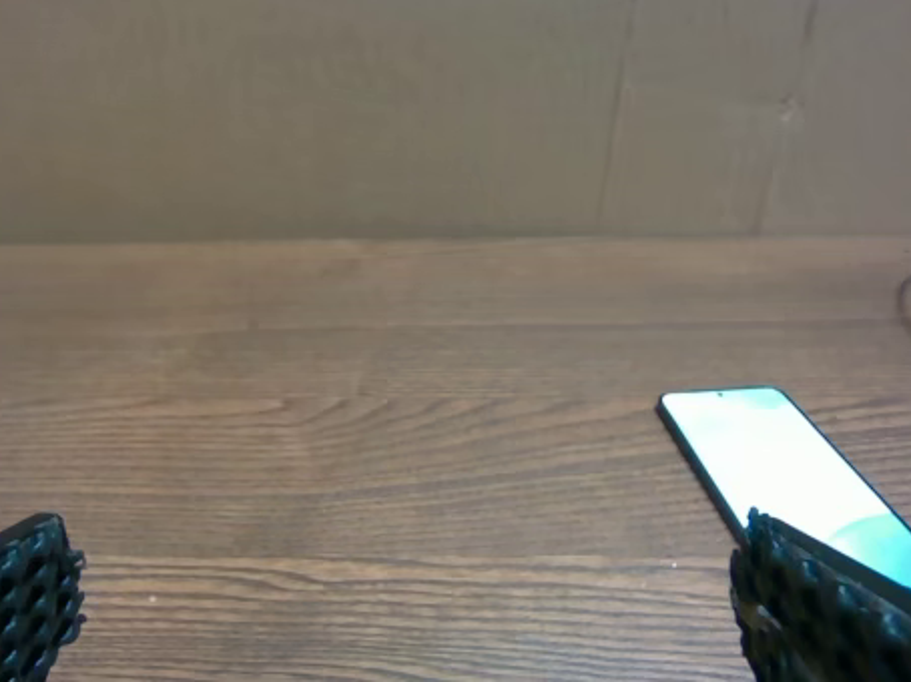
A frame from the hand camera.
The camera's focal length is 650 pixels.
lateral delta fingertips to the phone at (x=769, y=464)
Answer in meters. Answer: 0.195 meters to the right, more or less.
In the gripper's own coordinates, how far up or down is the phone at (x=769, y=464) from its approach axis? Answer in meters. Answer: Shift 0.140 meters down.
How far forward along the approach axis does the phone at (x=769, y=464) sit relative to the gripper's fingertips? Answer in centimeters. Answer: 19.6 centimeters or so.
